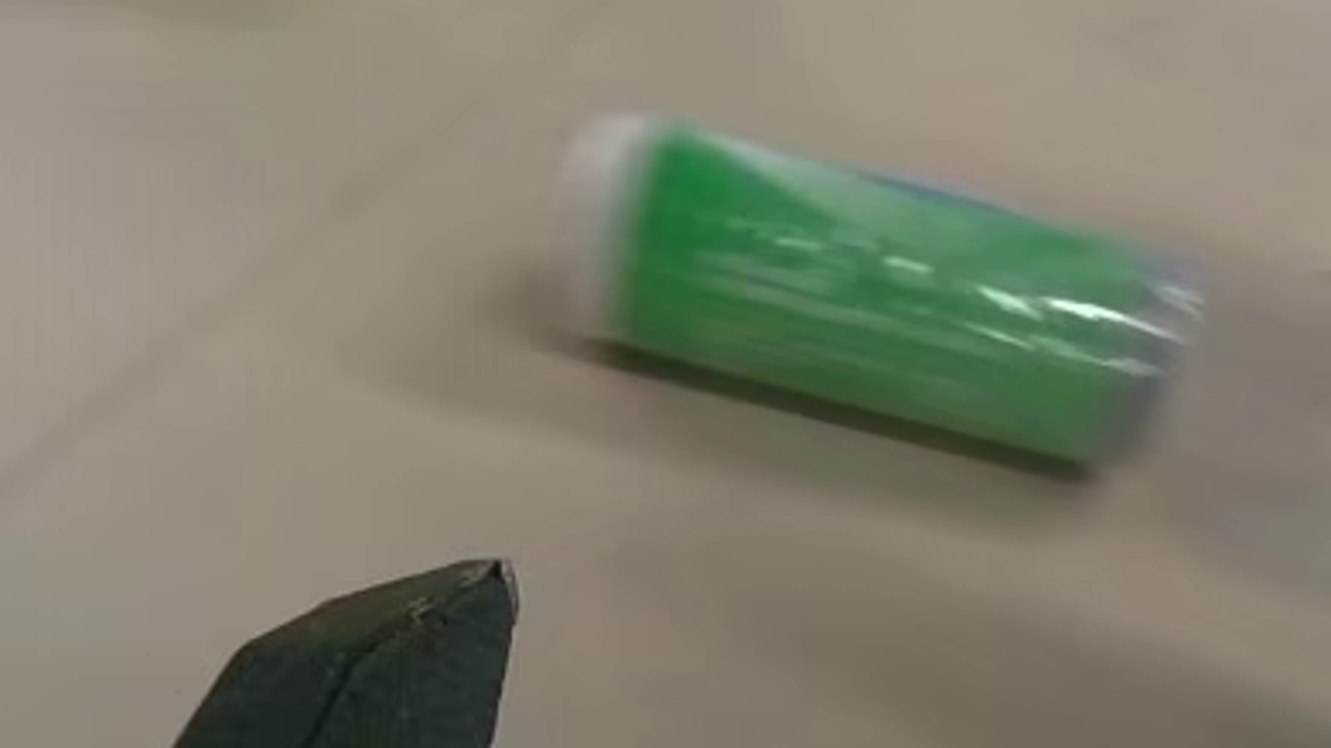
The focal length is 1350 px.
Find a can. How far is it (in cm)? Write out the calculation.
Position in the image: (882, 295)
Endpoints: (587, 220), (1169, 369)
Apparent size = sqrt((1169 - 587)**2 + (369 - 220)**2) = 601 px
Physical size ~ 13.3 cm
Distance from the camera = focal length * physical size / apparent size = 1350 * 13.3 / 601 = 29.9 cm
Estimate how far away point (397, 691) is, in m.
0.078
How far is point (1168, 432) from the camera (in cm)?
33.4
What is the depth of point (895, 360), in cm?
29.9
